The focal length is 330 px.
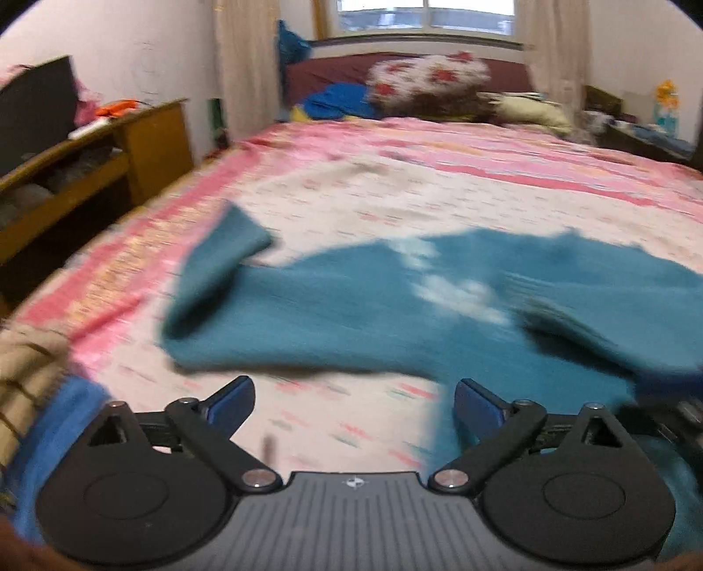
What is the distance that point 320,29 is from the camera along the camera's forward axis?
1622mm

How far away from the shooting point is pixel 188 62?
144.8cm

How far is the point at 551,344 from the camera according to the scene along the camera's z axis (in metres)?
0.192

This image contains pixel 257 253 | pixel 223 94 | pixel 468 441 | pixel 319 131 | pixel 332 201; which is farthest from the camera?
pixel 223 94

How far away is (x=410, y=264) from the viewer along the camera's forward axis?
28.3cm

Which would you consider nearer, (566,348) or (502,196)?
(566,348)

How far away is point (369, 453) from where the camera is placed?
0.529 ft

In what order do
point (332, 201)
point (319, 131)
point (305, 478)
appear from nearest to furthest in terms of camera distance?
point (305, 478) < point (332, 201) < point (319, 131)

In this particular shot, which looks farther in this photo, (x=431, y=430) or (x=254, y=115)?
(x=254, y=115)

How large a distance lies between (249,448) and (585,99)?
2.345 metres

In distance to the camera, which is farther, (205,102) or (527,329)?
(205,102)

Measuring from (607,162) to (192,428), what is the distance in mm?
1035

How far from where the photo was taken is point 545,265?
266 mm

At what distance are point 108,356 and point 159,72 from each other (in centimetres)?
195.0

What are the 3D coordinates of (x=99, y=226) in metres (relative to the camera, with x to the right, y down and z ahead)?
(-0.876, -0.270, 0.844)

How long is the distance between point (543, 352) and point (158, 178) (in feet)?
4.256

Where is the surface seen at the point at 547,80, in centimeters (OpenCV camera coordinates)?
(115.7, -135.8, 137.6)

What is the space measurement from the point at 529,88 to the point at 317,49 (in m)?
1.385

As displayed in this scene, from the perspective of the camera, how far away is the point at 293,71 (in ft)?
5.634

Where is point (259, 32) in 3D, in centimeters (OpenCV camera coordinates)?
(-60.7, -172.9, 147.0)

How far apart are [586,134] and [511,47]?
28.25 inches

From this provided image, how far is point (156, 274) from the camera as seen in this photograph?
33.9cm

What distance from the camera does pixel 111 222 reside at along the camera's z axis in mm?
896
